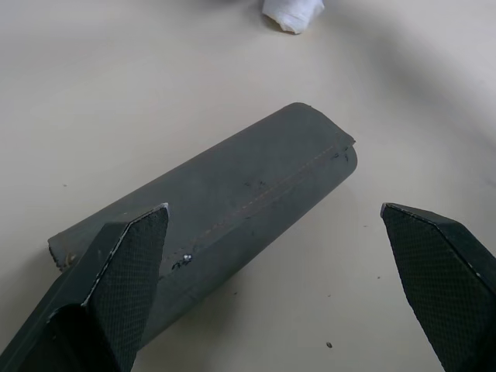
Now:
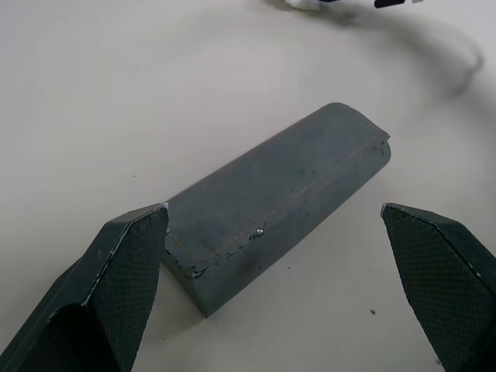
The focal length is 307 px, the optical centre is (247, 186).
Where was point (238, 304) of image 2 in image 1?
[170, 340]
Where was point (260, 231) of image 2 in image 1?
[188, 257]
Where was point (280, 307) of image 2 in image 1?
[220, 343]
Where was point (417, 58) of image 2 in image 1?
[390, 57]
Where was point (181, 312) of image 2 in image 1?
hidden
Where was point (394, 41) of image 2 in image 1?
[367, 39]
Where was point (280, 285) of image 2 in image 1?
[223, 316]
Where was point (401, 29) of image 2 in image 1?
[374, 28]
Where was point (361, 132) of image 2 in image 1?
[321, 137]
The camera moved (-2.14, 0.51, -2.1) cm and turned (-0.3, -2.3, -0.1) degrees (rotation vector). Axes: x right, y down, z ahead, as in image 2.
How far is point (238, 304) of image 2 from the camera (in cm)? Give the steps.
Match in image 1: (170, 340)
Lens distortion: small
With the camera's turn undone = (170, 340) rotated by (0.3, 2.3, 0.1) degrees = (183, 336)
Parallax in x = 183 − 238 = -55 px
Pixels from centre = 183 − 247 = -64 px
Depth = (focal length × move right − pixels from centre × move ahead) / parallax = (307 × (-2.14) − (-64) × (-2.1)) / (-55) = (-656.98 − 134.4) / (-55) = -791.38 / (-55) = 14.4 cm
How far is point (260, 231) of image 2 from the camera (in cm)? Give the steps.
Match in image 1: (188, 257)
Lens distortion: small
With the camera's turn undone = (188, 257) rotated by (0.3, 2.3, 0.1) degrees = (201, 255)
Parallax in x = 201 − 260 = -59 px
Pixels from centre = 201 − 247 = -46 px
Depth = (focal length × move right − pixels from centre × move ahead) / parallax = (307 × (-2.14) − (-46) × (-2.1)) / (-59) = (-656.98 − 96.6) / (-59) = -753.58 / (-59) = 12.8 cm
